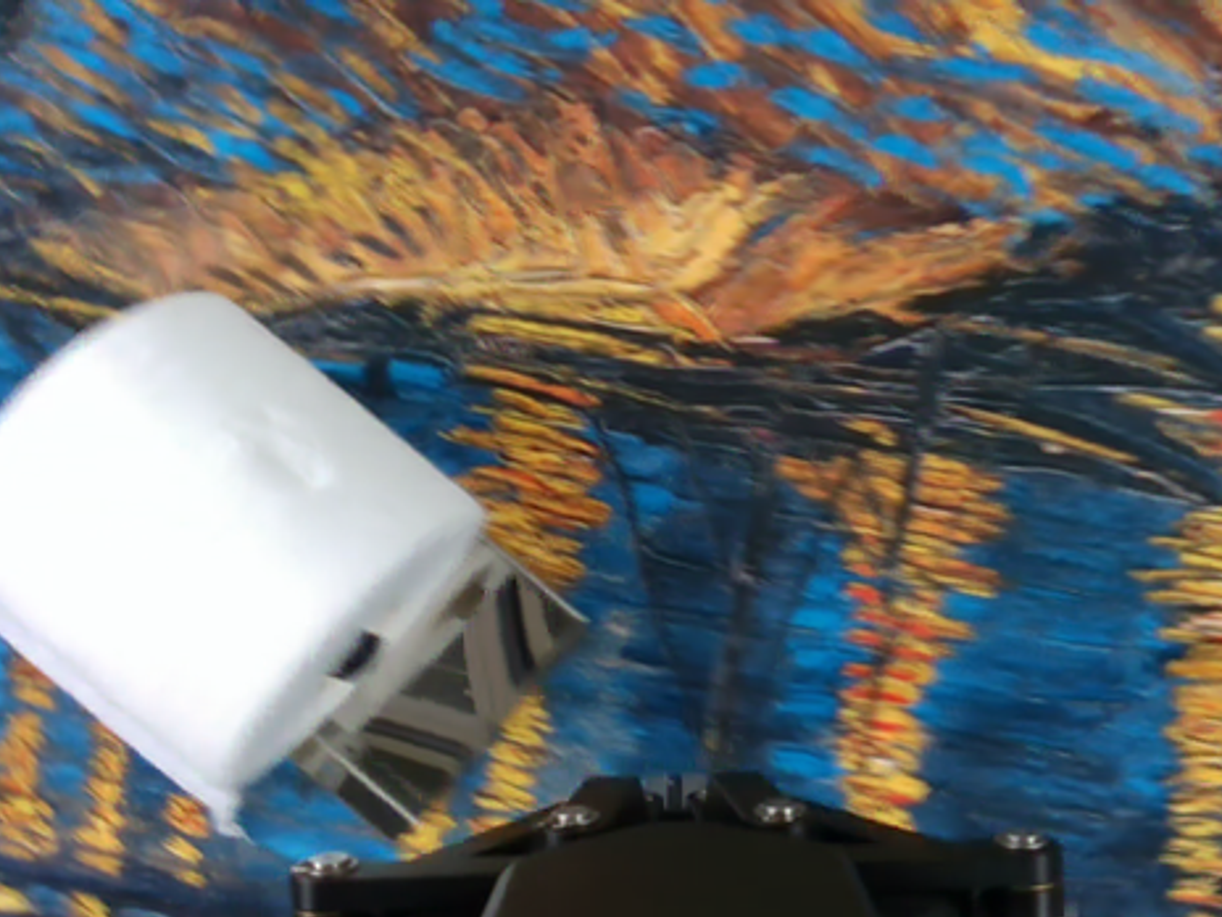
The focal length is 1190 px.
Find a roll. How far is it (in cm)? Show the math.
Pixel: (204, 525)
Edge pixels: (24, 385), (342, 658)
Size in the image = √((342 − 24)² + (658 − 385)²) = 419 px
Real size ≈ 11.2 cm
Distance from the camera = focal length × real size ÷ size in the image = 1190 × 11.2 ÷ 419 = 31.8 cm
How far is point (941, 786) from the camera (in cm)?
42.1
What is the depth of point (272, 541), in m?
0.322
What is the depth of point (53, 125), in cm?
44.3
